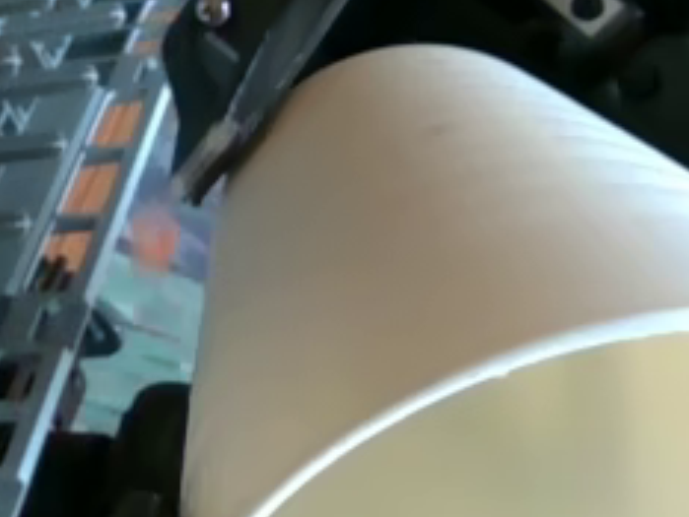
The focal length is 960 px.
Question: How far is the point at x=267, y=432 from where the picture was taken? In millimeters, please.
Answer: Approx. 81 mm.

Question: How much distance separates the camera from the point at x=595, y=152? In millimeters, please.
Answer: Approx. 107 mm.

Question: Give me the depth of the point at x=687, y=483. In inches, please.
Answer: Approx. 5.2 in.

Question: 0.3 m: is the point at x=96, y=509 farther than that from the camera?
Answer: Yes.

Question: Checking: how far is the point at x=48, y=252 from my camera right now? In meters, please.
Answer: Approx. 0.473 m.

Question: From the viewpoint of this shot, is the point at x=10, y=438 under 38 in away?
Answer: Yes.

